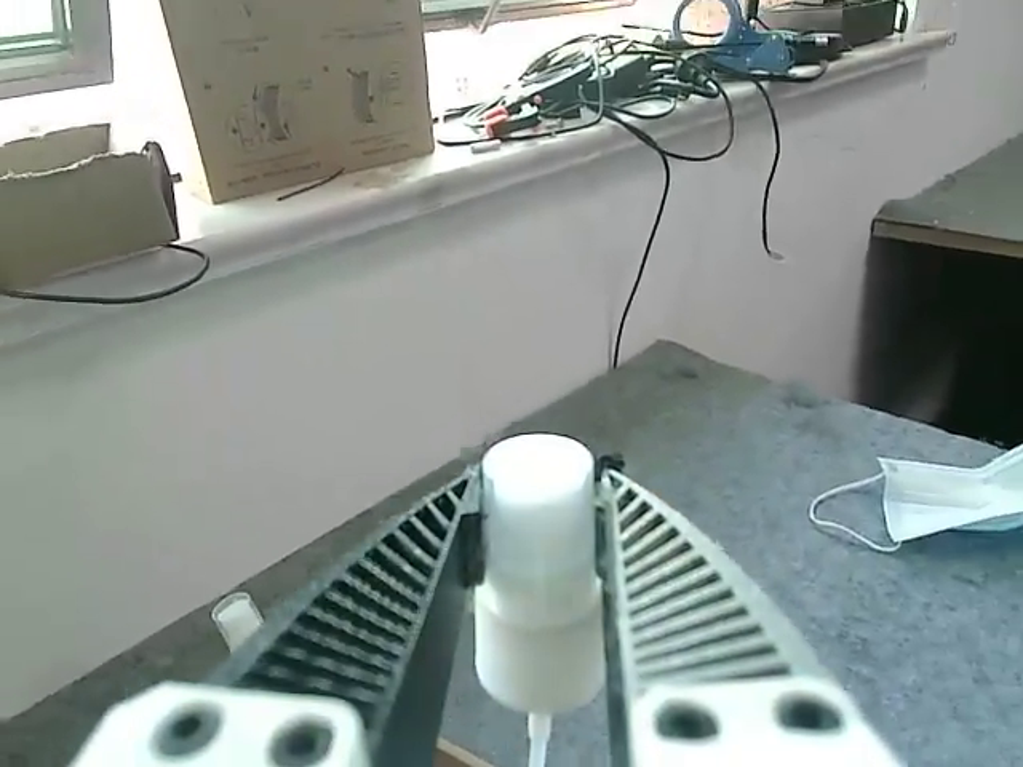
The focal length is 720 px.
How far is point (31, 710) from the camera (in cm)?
46.7
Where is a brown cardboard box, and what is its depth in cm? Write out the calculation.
Position in the image: (304, 88)
Endpoints: (185, 102), (425, 75)
Size in the image = √((425 - 185)² + (102 - 75)²) = 242 px
Real size ≈ 18.0 cm
Depth = focal length × real size / size in the image = 720 × 18.0 / 242 = 53.6 cm
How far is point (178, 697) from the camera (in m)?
0.076
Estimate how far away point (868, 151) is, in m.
1.054
